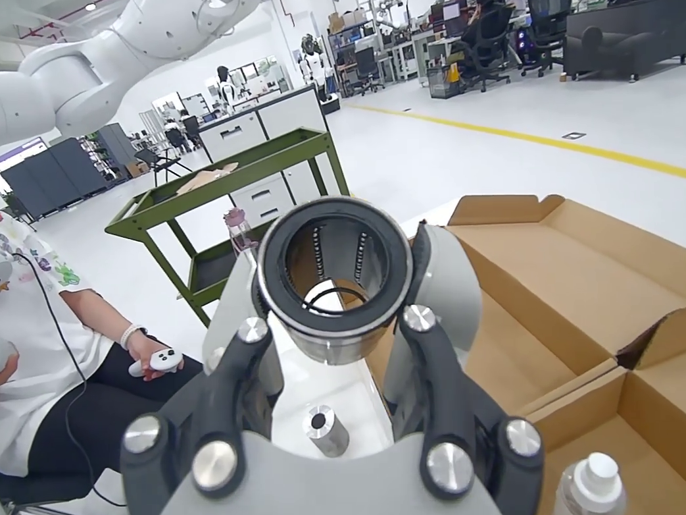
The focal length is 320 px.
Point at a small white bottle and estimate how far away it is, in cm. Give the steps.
Location: (589, 508)
Opposite edges: (556, 497), (625, 509)
Size in pixels = sqrt((625 - 556)**2 + (509 - 497)**2) = 70 px
Physical size ~ 4.0 cm
Distance = focal length * physical size / size in pixels = 320 * 4.0 / 70 = 18.3 cm
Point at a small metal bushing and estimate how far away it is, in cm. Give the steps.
Location: (323, 428)
Opposite edges: (311, 441), (340, 422)
Size in pixels = sqrt((340 - 311)**2 + (441 - 422)**2) = 35 px
Physical size ~ 3.5 cm
Distance = focal length * physical size / size in pixels = 320 * 3.5 / 35 = 32.0 cm
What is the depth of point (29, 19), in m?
4.813
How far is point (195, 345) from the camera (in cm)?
155.0
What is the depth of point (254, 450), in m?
0.060
